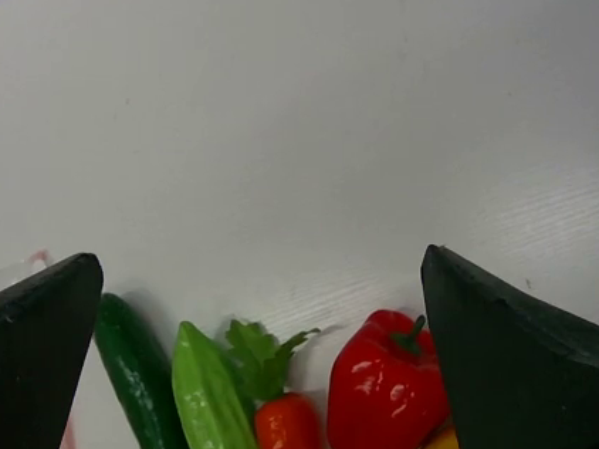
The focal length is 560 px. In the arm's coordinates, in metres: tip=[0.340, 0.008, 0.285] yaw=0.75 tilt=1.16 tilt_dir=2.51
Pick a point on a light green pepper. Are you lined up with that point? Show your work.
Light green pepper: pixel (215, 414)
Going straight down, the gripper lands at: (428, 304)
Offset right in the picture ≈ -0.140 m
Offset up in the picture ≈ -0.071 m
Picture right, in the arm's axes = (cos(yaw), sin(yaw)) = (cos(0.75), sin(0.75)) = (0.732, 0.682)
Picture up, in the arm's axes = (-sin(yaw), cos(yaw)) = (-0.682, 0.732)
Move = offset right × picture right + offset up × picture up = -0.140 × (0.732, 0.682) + (-0.071) × (-0.682, 0.732) = (-0.054, -0.147) m
New position = tip + move = (0.340, 0.008) + (-0.054, -0.147) = (0.286, -0.139) m
Length of the move = √((-0.054)² + (-0.147)²) = 0.157 m
Lined up (within 0.02 m)? 0.157 ≥ 0.02, so no
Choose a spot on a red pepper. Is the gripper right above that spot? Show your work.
Red pepper: pixel (388, 398)
Going straight down, the gripper lands at: (428, 304)
Offset right in the picture ≈ -0.015 m
Offset up in the picture ≈ -0.054 m
Picture right, in the arm's axes = (cos(yaw), sin(yaw)) = (cos(0.75), sin(0.75)) = (0.732, 0.682)
Picture up, in the arm's axes = (-sin(yaw), cos(yaw)) = (-0.682, 0.732)
Move = offset right × picture right + offset up × picture up = -0.015 × (0.732, 0.682) + (-0.054) × (-0.682, 0.732) = (0.026, -0.050) m
New position = tip + move = (0.340, 0.008) + (0.026, -0.050) = (0.366, -0.042) m
Length of the move = √(0.026² + (-0.050)²) = 0.056 m
Lined up (within 0.02 m)? 0.056 ≥ 0.02, so no
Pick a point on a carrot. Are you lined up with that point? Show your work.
Carrot: pixel (287, 421)
Going straight down, the gripper lands at: (428, 304)
Offset right in the picture ≈ -0.091 m
Offset up in the picture ≈ -0.075 m
Picture right, in the arm's axes = (cos(yaw), sin(yaw)) = (cos(0.75), sin(0.75)) = (0.732, 0.682)
Picture up, in the arm's axes = (-sin(yaw), cos(yaw)) = (-0.682, 0.732)
Move = offset right × picture right + offset up × picture up = -0.091 × (0.732, 0.682) + (-0.075) × (-0.682, 0.732) = (-0.015, -0.117) m
New position = tip + move = (0.340, 0.008) + (-0.015, -0.117) = (0.325, -0.109) m
Length of the move = √((-0.015)² + (-0.117)²) = 0.118 m
Lined up (within 0.02 m)? 0.118 ≥ 0.02, so no
